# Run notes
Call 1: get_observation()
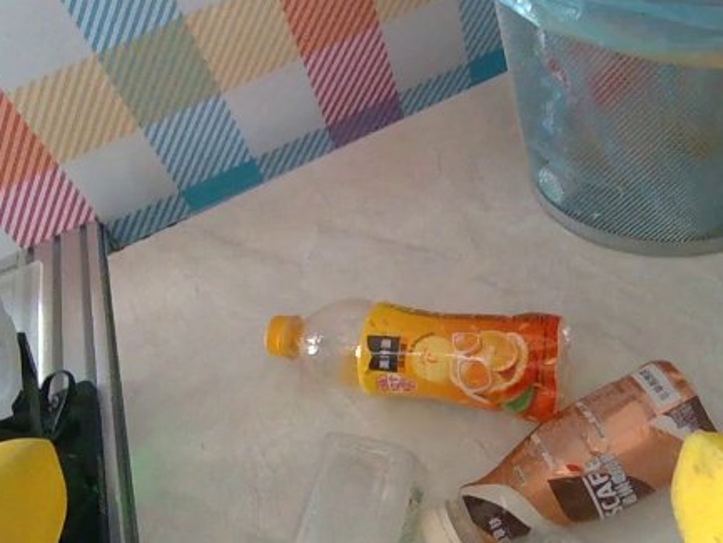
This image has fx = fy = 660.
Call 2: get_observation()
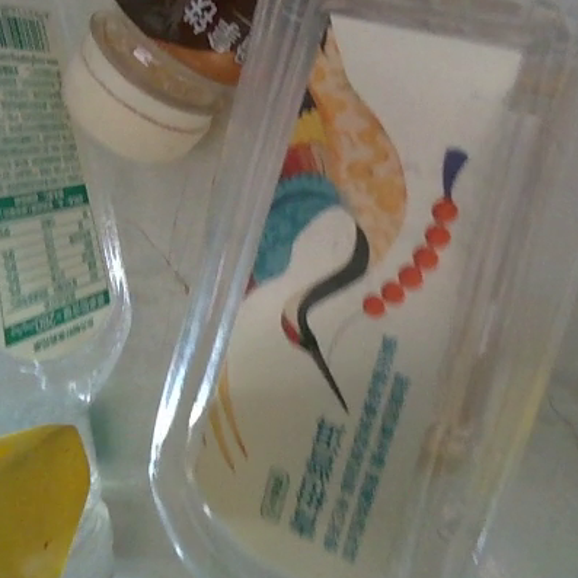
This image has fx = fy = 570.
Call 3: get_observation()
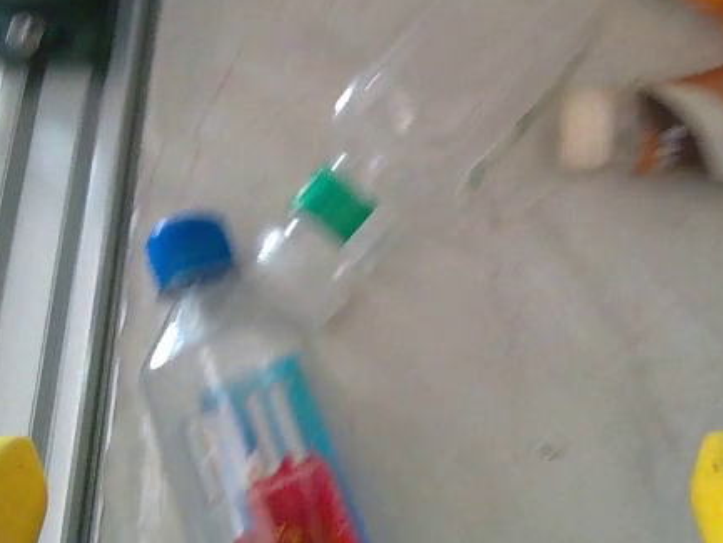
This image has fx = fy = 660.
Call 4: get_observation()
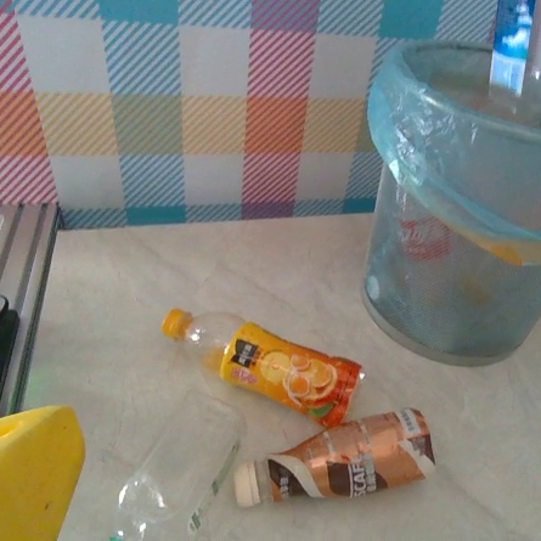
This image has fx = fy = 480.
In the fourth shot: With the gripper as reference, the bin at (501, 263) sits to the right.
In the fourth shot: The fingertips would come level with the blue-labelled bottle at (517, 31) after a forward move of 13 inches.
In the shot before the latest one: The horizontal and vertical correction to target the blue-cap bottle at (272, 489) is 1 inch to the left and 3 inches down.
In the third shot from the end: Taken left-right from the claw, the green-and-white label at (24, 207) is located 3 inches to the left.
